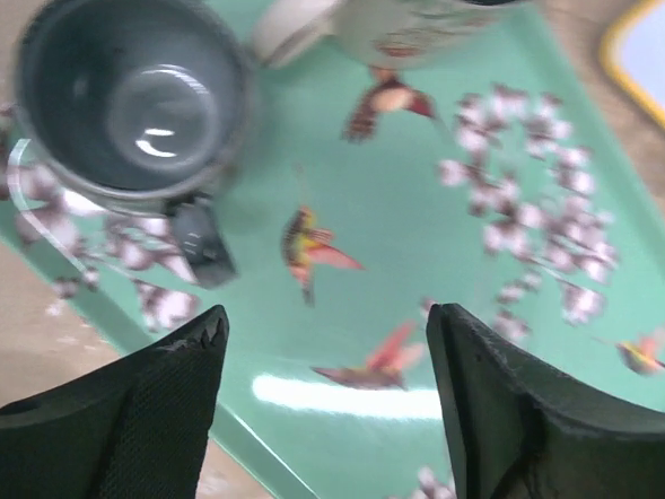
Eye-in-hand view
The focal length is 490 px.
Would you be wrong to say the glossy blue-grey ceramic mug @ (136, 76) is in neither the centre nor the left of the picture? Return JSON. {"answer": "yes"}
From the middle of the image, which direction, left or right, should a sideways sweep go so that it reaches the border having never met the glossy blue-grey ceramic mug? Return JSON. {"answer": "right"}
